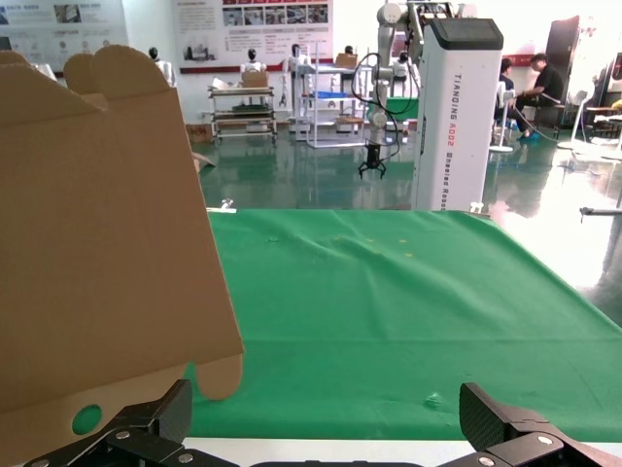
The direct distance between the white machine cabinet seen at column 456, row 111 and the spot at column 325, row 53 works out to 4.84 metres.
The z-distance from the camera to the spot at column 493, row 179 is 4.30 metres.
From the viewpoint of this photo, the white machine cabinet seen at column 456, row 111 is 1.74 metres away.
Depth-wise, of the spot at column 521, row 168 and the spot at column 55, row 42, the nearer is the spot at column 521, row 168.
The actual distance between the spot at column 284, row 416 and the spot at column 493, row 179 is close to 4.54 metres.
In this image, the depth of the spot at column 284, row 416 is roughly 0.33 metres.
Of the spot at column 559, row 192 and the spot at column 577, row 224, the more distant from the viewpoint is the spot at column 559, row 192.
